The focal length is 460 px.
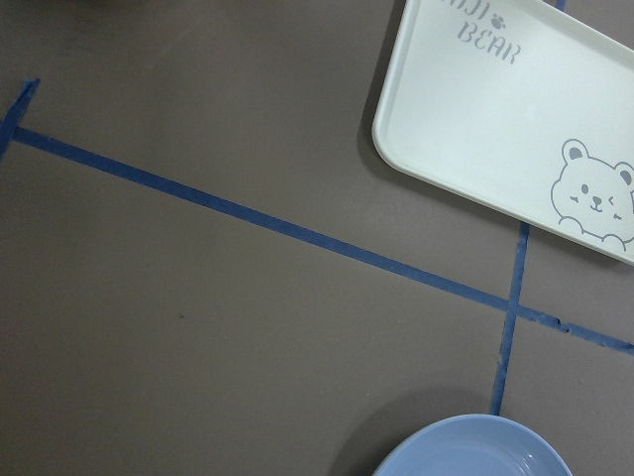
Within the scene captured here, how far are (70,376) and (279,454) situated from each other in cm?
14.4

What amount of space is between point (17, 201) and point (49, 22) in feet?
0.431

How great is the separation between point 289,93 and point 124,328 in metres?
0.212

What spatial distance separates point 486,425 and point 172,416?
223 mm

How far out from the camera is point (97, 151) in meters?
0.317

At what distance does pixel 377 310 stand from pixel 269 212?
110 millimetres

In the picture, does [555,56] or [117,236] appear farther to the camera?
[555,56]

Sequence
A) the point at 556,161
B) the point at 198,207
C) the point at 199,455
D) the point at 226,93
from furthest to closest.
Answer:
1. the point at 556,161
2. the point at 226,93
3. the point at 198,207
4. the point at 199,455

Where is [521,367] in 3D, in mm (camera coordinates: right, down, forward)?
(167, 104, 378)

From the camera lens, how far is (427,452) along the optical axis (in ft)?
1.083

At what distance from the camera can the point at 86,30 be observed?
33.0 cm

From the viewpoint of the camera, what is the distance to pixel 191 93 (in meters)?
0.343

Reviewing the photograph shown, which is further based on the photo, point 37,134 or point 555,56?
point 555,56

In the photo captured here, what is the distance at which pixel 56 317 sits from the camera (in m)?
0.292

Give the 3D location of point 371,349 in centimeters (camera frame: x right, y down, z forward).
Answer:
(4.1, 8.1, 34.4)

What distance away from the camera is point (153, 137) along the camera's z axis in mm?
329

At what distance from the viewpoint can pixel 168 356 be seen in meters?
0.305

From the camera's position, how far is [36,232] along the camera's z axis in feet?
0.977

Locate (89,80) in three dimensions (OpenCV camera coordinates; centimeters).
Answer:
(-16.0, -11.3, 32.4)

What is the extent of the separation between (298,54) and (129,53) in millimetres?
128

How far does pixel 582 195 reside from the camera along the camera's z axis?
424 mm

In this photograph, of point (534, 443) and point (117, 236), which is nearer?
point (117, 236)

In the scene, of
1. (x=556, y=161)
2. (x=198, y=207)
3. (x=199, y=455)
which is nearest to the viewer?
(x=199, y=455)
